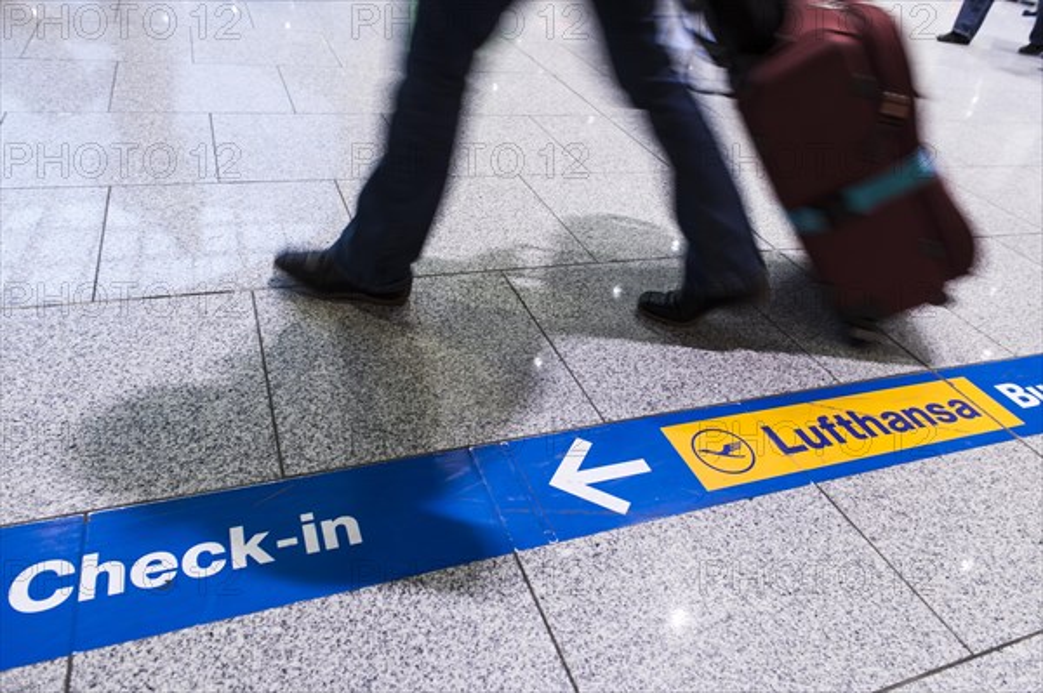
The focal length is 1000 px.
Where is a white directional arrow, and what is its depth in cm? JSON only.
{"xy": [591, 476], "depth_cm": 179.0}
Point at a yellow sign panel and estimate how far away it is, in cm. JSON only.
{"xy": [833, 431], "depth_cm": 198.6}
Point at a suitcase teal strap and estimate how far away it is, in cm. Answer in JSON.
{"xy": [866, 195], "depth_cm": 201.5}
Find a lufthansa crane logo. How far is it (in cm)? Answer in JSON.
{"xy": [724, 452], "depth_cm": 189.0}
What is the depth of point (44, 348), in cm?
191.9
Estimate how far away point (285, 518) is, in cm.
163.7
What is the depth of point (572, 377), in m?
2.025
